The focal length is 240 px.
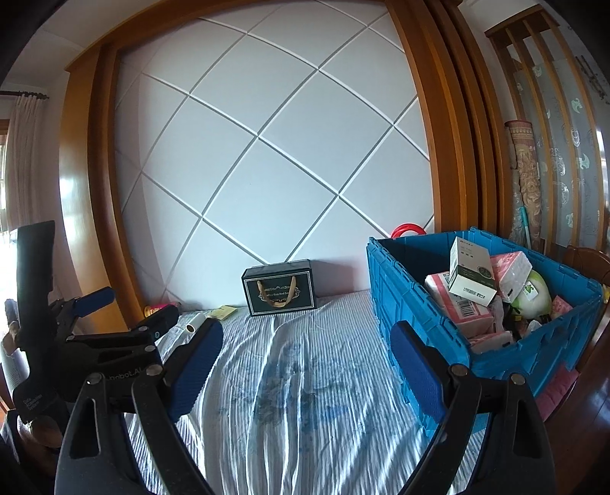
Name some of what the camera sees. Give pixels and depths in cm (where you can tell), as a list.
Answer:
- bed sheet [305,380]: 57.0 cm
- white roll [193,325]
- red ring [406,227]

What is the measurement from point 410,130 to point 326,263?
731 millimetres

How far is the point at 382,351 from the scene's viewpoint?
0.634 meters

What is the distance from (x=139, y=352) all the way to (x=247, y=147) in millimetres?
943

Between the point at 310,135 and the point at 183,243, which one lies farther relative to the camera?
the point at 183,243

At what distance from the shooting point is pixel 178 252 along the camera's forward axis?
99.2 centimetres

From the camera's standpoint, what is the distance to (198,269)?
101.9 cm

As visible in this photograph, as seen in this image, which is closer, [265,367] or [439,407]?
[439,407]

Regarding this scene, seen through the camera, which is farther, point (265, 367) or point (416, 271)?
point (416, 271)

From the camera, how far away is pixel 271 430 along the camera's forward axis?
16.43 inches

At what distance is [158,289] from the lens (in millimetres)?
1038

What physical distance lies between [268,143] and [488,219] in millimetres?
1068

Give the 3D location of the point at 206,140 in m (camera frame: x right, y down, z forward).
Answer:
(-0.425, -0.510, 0.862)

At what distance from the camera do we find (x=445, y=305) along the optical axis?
1.001 feet

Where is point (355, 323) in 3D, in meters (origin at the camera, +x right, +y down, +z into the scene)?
(0.183, 0.236, 0.805)

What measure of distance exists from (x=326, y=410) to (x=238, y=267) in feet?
2.392

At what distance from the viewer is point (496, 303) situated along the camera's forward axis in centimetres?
28.9

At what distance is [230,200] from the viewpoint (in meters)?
0.942
